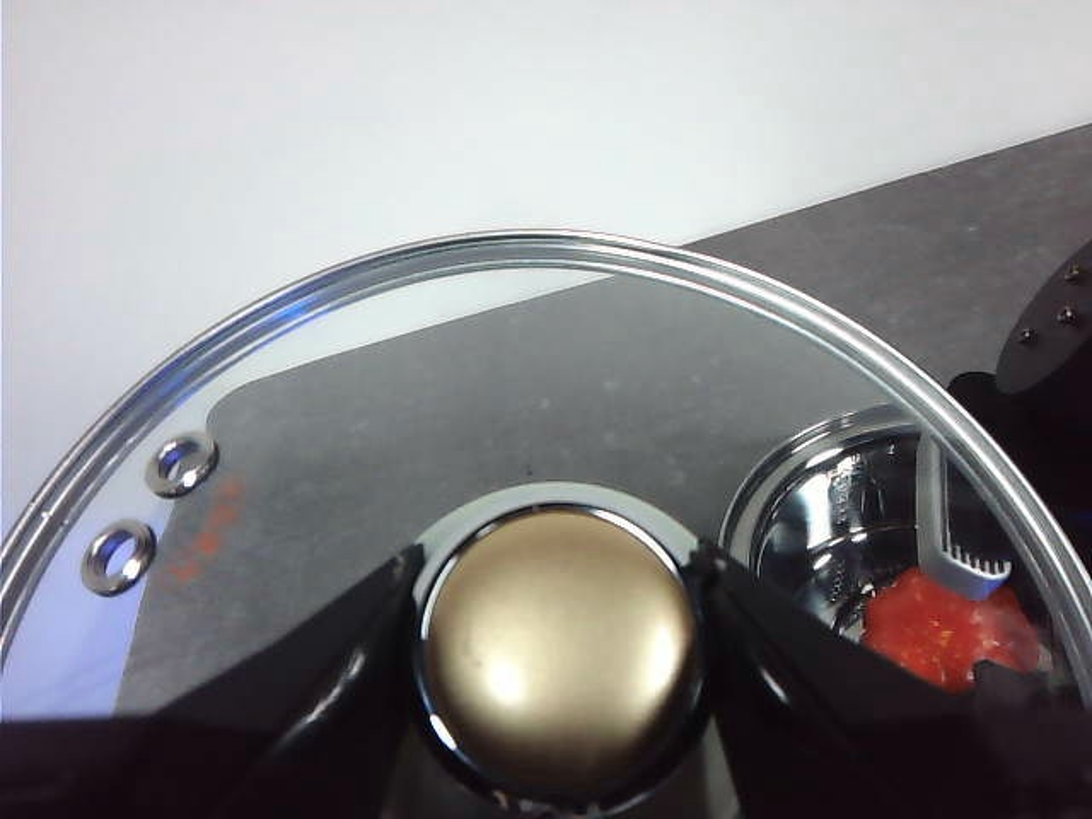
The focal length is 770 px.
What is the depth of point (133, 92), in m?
0.658
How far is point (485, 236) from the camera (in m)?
0.196
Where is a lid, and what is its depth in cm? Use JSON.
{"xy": [422, 379], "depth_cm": 79.7}
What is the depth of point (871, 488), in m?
0.436
